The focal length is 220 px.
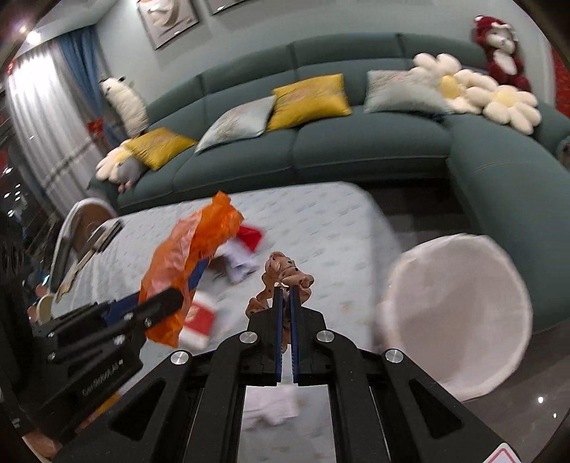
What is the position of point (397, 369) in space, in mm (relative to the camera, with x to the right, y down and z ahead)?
(39, 45, 60)

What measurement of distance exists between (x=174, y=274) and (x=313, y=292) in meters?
0.23

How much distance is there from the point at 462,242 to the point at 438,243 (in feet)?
0.16

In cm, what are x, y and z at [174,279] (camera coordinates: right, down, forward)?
(-8.4, 3.0, 14.9)

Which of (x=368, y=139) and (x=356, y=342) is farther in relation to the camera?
(x=368, y=139)

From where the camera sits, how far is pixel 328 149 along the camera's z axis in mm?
837

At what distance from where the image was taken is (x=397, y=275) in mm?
279

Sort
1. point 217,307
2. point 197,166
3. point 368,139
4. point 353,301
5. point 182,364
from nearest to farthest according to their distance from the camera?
point 182,364
point 353,301
point 217,307
point 368,139
point 197,166

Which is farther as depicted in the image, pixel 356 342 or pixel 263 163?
pixel 263 163

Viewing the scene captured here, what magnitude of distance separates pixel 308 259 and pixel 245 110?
41.76 inches

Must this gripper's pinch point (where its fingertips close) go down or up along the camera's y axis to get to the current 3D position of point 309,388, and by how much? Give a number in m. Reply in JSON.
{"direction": "down", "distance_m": 0.154}

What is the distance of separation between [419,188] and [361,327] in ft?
3.51

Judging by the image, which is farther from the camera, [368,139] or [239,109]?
[239,109]

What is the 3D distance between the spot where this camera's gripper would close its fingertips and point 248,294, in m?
0.25

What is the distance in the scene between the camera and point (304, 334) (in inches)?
3.41

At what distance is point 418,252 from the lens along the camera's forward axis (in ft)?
0.95

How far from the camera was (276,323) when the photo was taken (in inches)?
3.69

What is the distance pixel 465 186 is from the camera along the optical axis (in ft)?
1.80

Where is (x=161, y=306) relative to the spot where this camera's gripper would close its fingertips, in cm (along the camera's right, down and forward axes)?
(-8.8, 1.0, 0.2)

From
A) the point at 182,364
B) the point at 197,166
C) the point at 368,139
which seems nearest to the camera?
the point at 182,364

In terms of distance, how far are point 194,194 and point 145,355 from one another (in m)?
0.95

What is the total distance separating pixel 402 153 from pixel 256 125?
0.72 meters

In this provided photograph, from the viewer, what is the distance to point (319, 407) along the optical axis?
213 mm

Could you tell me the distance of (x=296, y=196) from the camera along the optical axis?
1.716 ft

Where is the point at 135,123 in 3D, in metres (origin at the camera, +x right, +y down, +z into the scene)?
(-1.453, -1.116, 1.537)

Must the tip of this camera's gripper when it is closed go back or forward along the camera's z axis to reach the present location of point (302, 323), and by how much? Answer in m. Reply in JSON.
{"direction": "back", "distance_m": 0.036}

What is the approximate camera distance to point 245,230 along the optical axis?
0.42m
